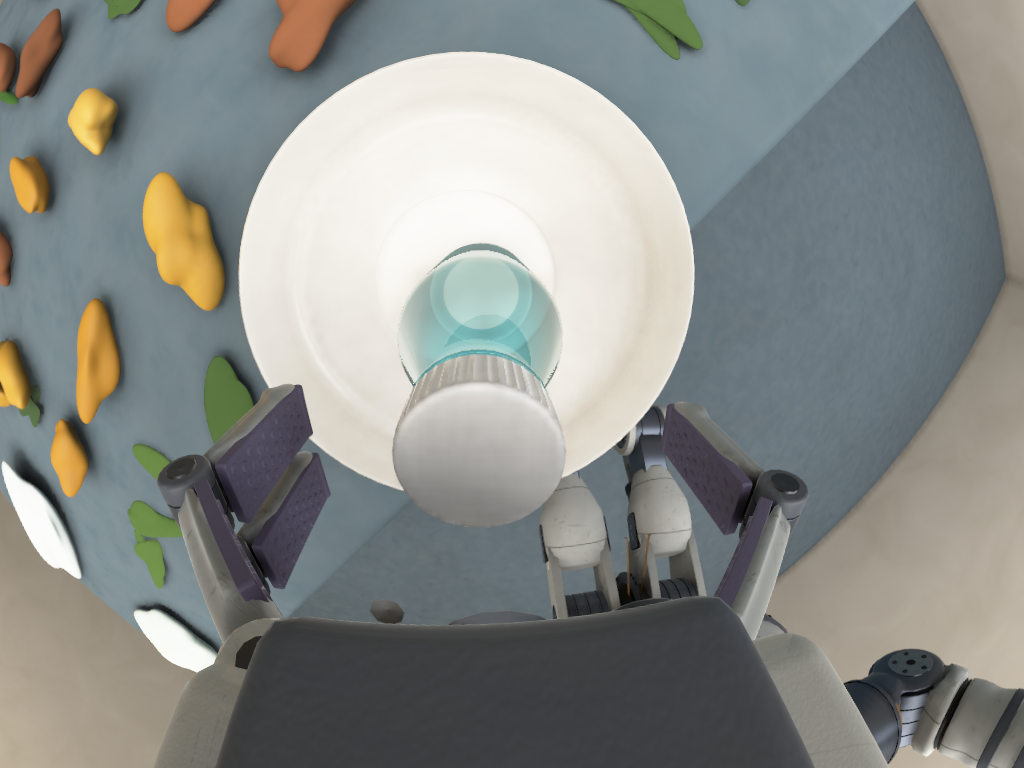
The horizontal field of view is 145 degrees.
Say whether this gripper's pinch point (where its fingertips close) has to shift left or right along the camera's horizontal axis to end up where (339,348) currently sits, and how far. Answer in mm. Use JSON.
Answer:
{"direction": "left", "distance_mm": 105}

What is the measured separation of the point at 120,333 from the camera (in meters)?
0.24

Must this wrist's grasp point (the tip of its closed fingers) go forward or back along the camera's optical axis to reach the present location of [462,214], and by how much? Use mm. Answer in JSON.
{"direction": "forward", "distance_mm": 99}

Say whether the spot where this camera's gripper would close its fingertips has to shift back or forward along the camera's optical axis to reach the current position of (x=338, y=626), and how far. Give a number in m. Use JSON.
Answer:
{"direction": "back", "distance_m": 0.112}

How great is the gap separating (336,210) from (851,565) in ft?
7.58

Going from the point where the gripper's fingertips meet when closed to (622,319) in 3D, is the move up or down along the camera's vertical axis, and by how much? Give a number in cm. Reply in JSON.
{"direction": "up", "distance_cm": 5.9}

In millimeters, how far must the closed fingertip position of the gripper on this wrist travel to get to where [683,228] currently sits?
157

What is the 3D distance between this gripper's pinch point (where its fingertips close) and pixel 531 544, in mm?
1338

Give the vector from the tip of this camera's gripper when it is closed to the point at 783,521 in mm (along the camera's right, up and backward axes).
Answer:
(72, -15, 54)

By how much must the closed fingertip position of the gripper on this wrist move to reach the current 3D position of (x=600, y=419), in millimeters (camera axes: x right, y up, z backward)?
(64, -5, -122)

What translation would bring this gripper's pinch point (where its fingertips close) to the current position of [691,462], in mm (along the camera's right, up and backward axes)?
(62, -6, 18)

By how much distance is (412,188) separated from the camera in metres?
0.22

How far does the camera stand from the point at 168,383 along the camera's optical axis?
0.26m

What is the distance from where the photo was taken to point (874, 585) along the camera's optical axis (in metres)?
1.17

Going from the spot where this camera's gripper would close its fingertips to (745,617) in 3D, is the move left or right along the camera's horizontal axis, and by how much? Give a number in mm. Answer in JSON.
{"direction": "right", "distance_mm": 49}

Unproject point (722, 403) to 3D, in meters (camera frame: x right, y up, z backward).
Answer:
(0.681, -0.063, -1.187)

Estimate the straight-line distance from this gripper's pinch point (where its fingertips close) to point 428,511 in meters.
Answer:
0.05

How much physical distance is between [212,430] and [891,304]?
198.3 cm

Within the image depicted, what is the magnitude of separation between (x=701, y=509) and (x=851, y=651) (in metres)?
1.11

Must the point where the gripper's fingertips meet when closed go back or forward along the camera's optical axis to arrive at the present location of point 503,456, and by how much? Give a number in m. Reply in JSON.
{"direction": "back", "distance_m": 0.056}
